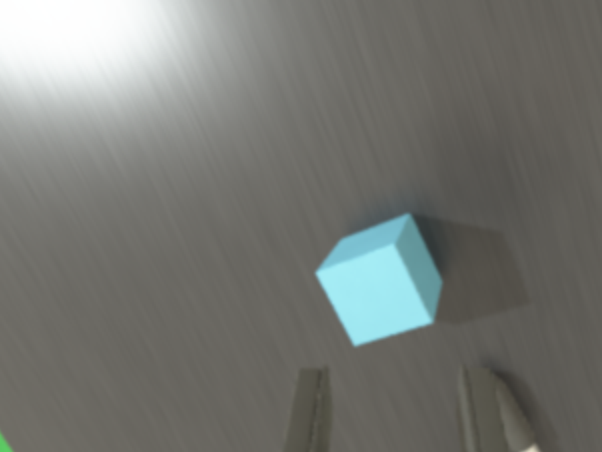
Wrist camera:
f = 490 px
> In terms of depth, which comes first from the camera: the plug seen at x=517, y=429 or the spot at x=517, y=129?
spot at x=517, y=129
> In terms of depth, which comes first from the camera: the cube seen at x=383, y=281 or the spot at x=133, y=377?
cube seen at x=383, y=281
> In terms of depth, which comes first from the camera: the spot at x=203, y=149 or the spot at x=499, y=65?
spot at x=499, y=65
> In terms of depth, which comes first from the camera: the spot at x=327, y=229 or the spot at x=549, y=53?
spot at x=549, y=53
